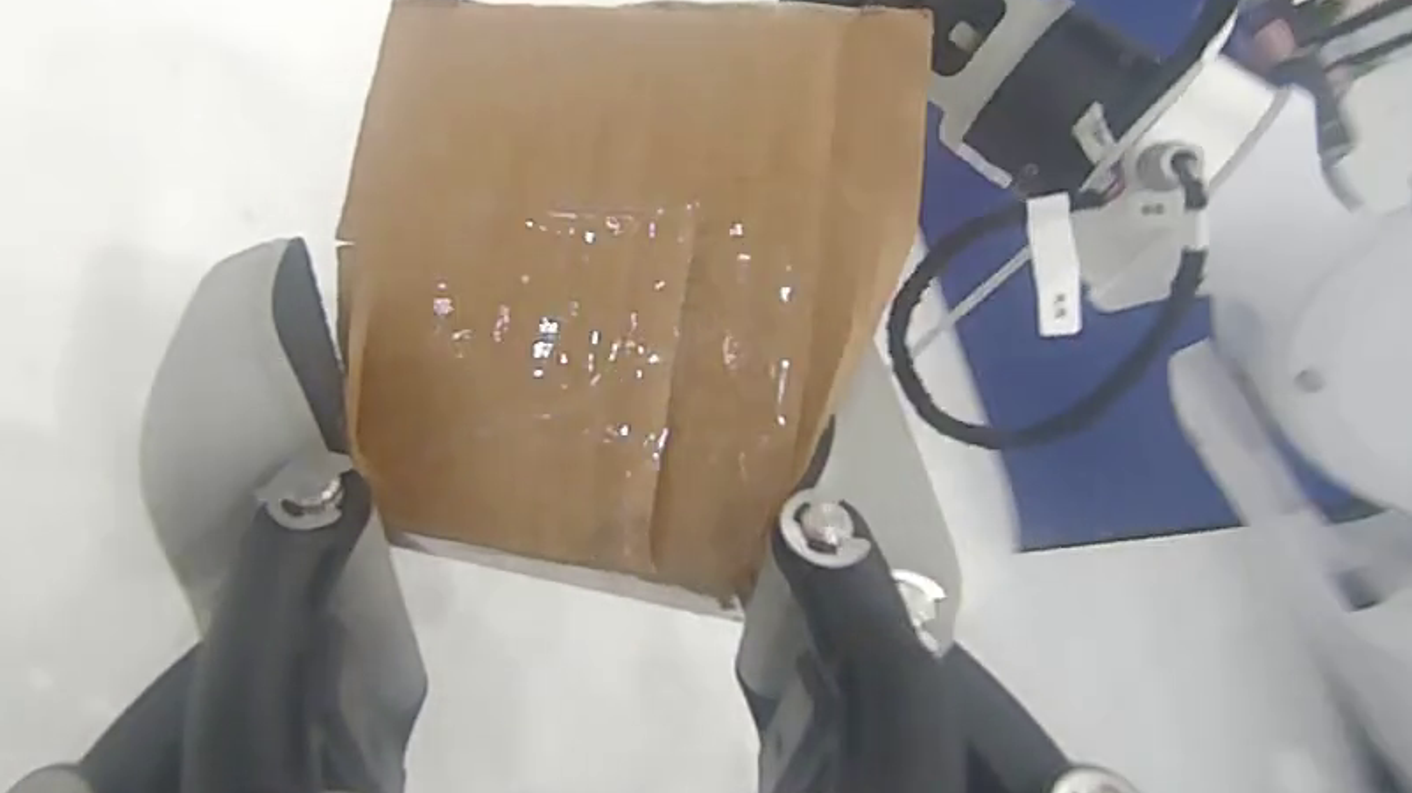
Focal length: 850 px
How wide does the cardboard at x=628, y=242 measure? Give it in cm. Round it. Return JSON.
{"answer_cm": 7}
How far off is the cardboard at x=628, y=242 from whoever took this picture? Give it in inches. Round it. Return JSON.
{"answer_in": 4}
